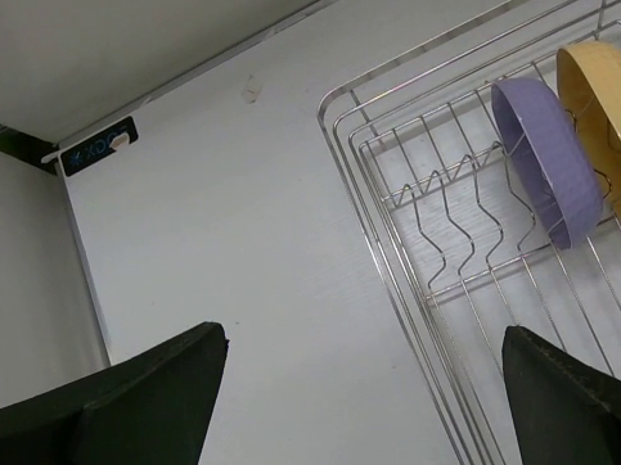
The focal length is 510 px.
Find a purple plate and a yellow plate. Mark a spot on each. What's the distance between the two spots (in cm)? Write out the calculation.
Purple plate: pixel (549, 159), depth ≈ 34.3 cm
Yellow plate: pixel (620, 127), depth ≈ 33.2 cm
Gap across the image ≈ 4.7 cm
Depth gap = 34.3 - 33.2 = 1.1 cm
Distance = sqrt(gap across the image^2 + depth gap^2) = sqrt(4.7^2 + 1.1^2) = 4.8 cm
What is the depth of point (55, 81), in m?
0.544
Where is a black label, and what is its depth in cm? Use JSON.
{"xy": [93, 150], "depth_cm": 62.0}
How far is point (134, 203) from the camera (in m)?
0.598
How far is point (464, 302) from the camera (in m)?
0.500
